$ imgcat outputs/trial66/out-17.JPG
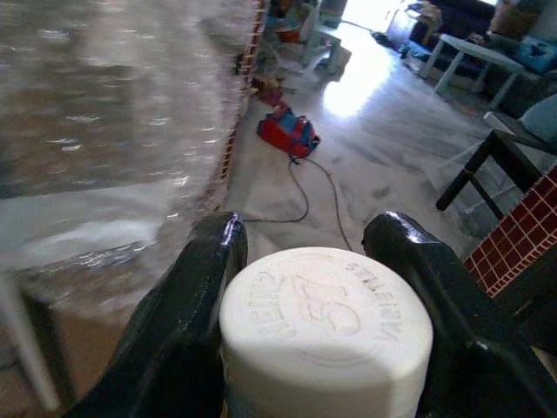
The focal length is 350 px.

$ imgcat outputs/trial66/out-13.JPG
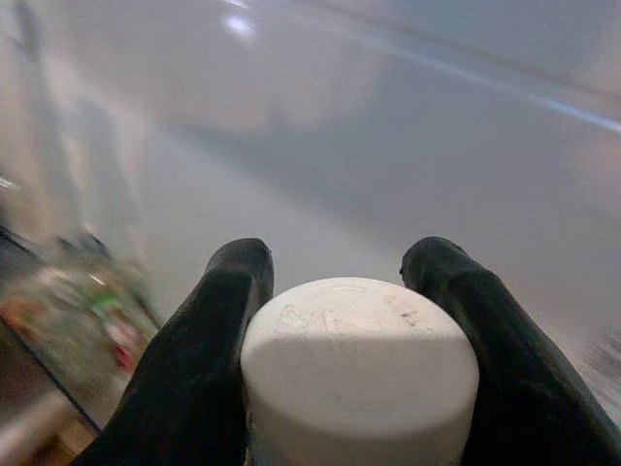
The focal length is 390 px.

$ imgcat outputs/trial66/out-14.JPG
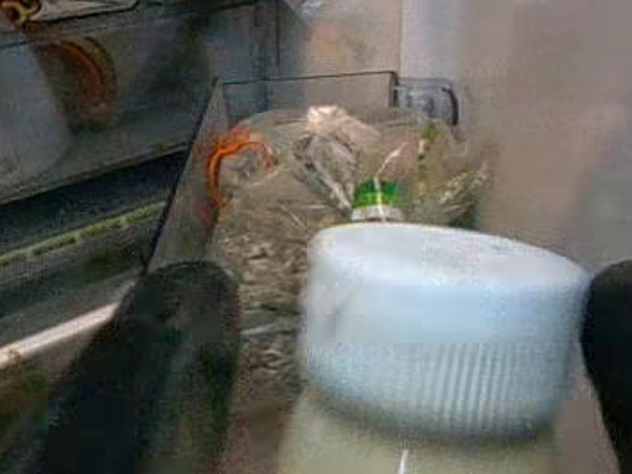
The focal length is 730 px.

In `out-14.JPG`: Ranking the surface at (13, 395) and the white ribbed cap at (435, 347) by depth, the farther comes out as the surface at (13, 395).
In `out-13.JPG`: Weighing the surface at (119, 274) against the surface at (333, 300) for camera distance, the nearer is the surface at (333, 300).
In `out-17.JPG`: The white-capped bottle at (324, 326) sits 0.059 meters from the camera.
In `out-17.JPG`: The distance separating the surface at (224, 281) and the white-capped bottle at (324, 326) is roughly 0.021 meters.
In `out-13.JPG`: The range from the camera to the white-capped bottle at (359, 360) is 0.061 meters.
